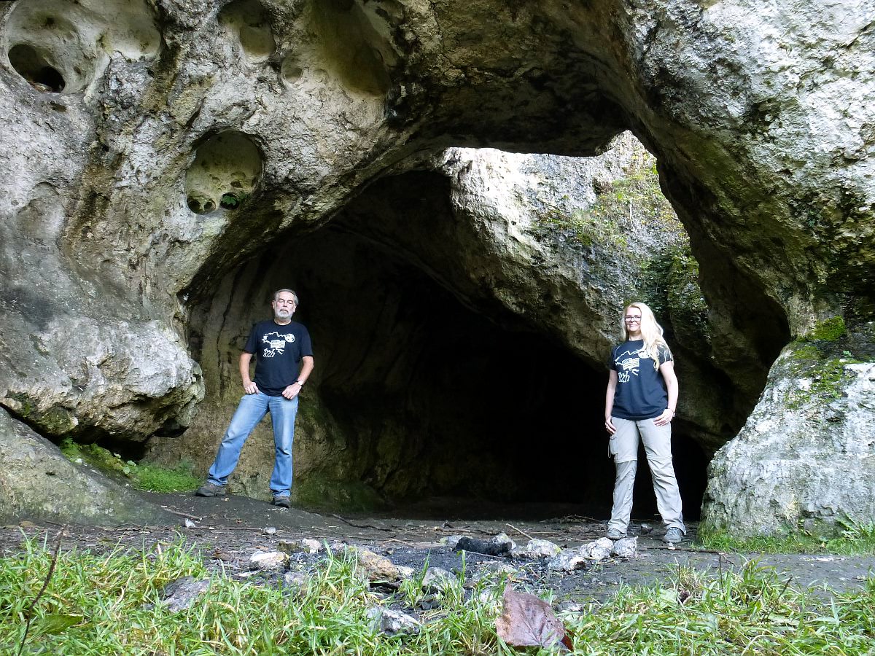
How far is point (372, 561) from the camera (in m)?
2.916
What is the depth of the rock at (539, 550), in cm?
356.1
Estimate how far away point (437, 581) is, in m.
2.661
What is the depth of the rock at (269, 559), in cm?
319.1
